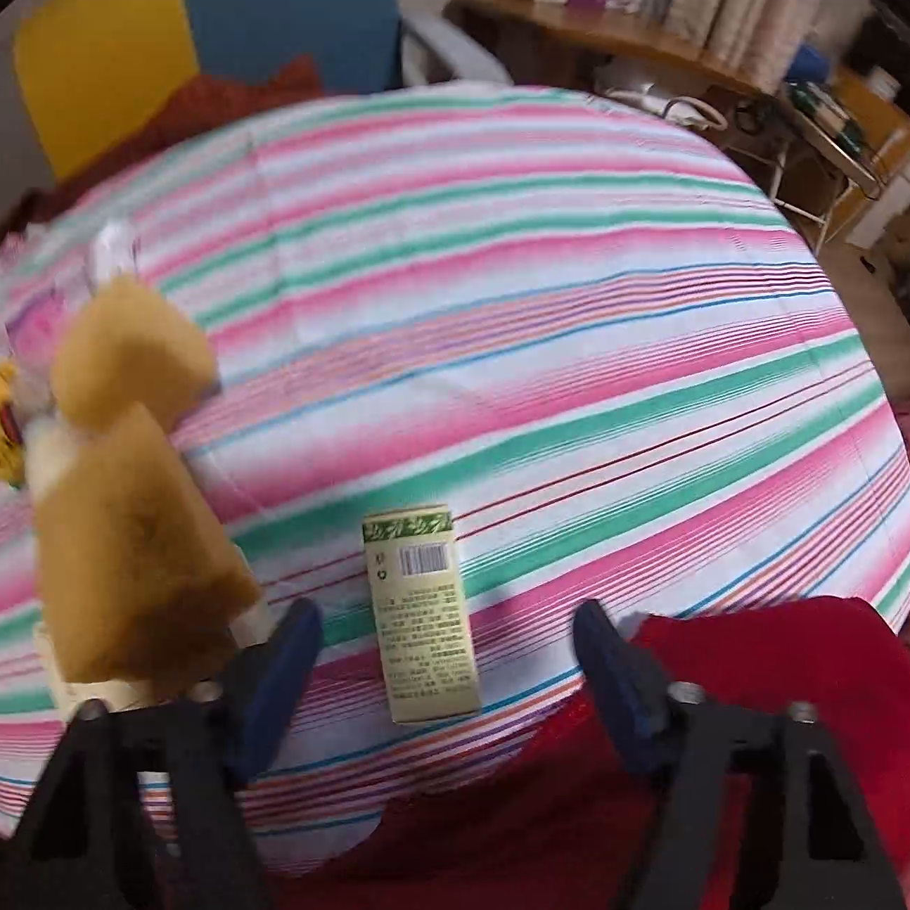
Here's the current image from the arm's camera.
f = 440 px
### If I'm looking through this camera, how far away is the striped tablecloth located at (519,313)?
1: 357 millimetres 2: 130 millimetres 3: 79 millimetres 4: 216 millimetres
4

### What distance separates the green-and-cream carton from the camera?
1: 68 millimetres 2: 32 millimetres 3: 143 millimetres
3

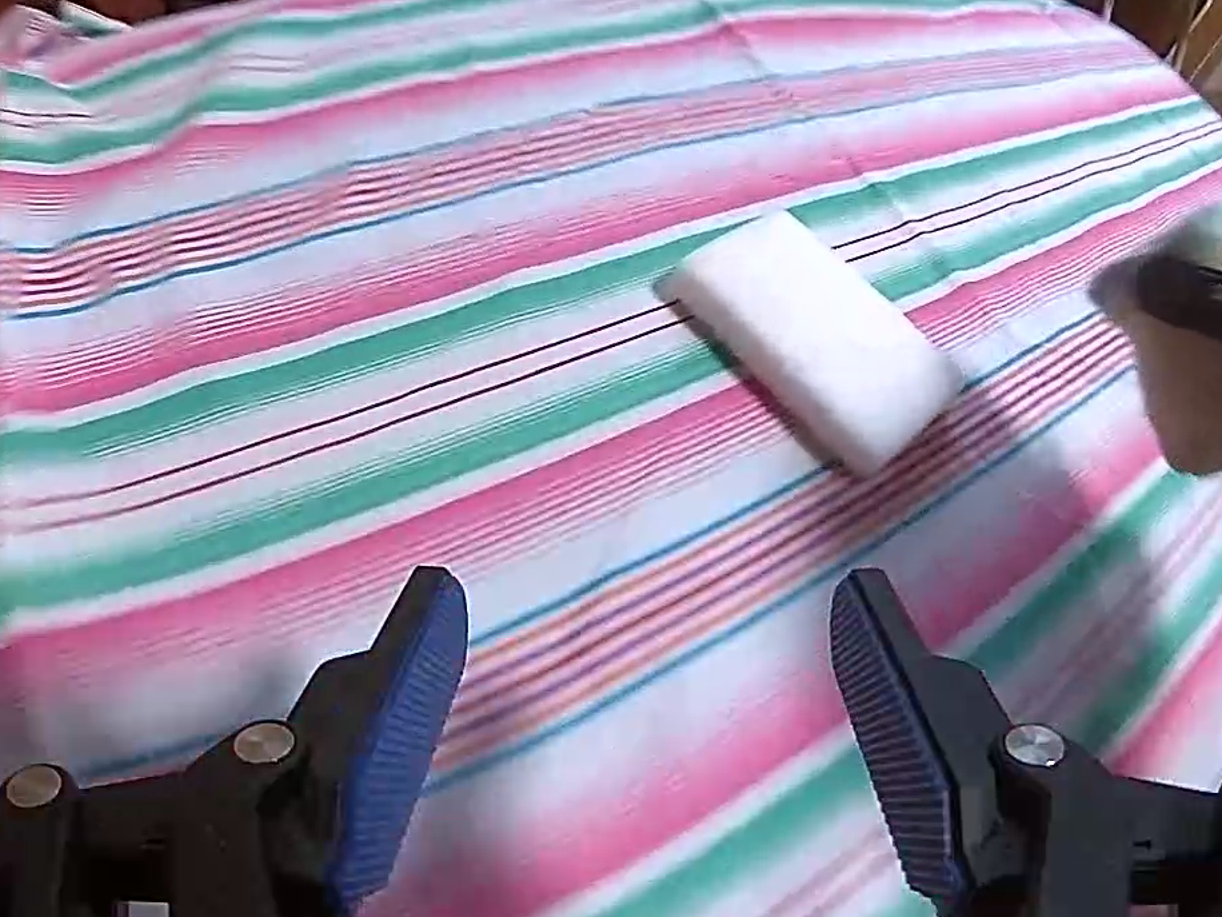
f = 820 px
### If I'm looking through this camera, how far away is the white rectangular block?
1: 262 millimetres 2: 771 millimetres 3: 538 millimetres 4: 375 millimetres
1

